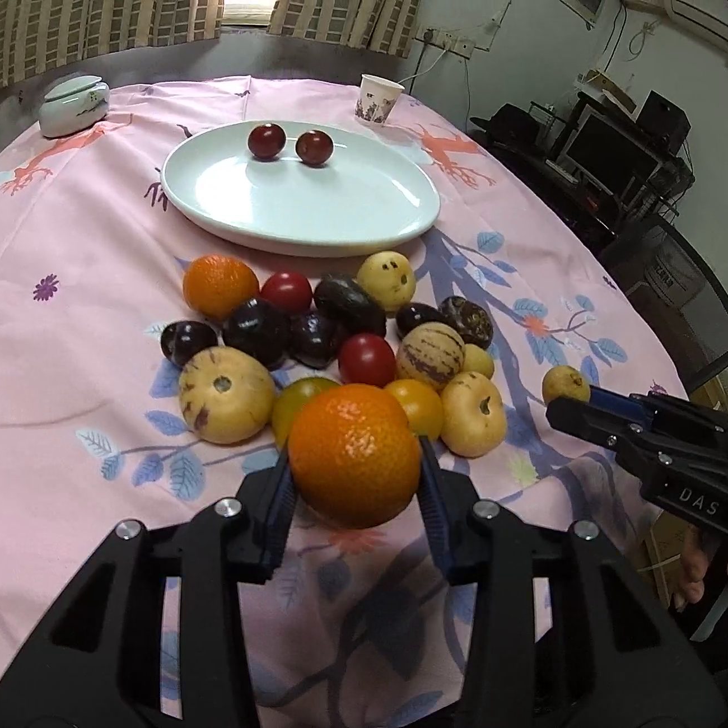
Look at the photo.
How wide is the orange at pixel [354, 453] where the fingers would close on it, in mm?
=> 38 millimetres
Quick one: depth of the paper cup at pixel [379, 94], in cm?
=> 42.7 centimetres
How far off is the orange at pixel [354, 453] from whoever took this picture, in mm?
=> 92 millimetres
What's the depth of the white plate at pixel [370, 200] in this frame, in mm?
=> 310 millimetres
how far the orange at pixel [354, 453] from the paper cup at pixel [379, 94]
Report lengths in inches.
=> 21.7 inches
